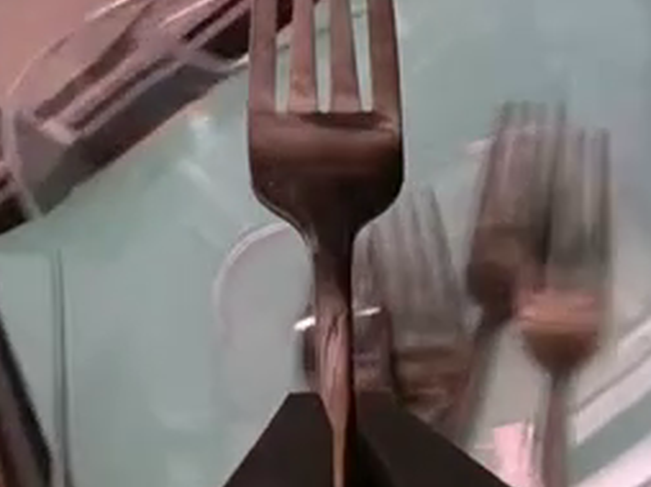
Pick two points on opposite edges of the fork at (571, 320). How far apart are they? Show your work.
Physical span ~ 2.5 cm
Edges: (518, 316), (605, 324)
Span in the image = sqrt((605 - 518)**2 + (324 - 316)**2) = 87 px
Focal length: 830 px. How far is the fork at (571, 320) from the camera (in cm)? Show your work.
Depth = focal length * physical span / span in the image = 830 * 2.5 / 87 = 23.9 cm
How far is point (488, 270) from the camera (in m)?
0.266
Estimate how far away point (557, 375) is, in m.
0.246
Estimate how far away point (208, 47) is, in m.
0.365
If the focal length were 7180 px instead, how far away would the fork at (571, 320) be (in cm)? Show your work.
Depth = focal length * physical span / span in the image = 7180 * 2.5 / 87 = 206.3 cm
